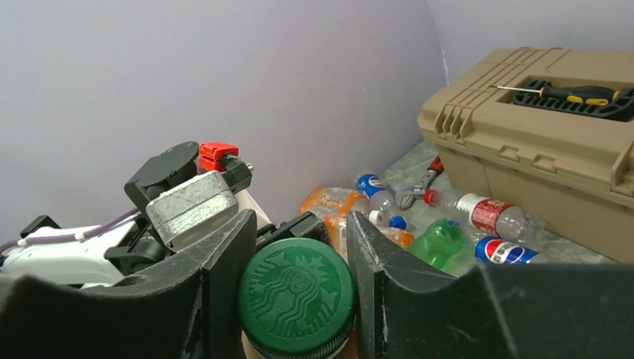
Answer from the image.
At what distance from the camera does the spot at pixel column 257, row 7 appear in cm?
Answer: ~64.2 cm
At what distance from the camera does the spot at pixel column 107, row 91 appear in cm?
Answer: ~58.0 cm
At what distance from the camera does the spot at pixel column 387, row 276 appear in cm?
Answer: ~7.6 cm
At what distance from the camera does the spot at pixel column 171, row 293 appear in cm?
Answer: ~6.5 cm
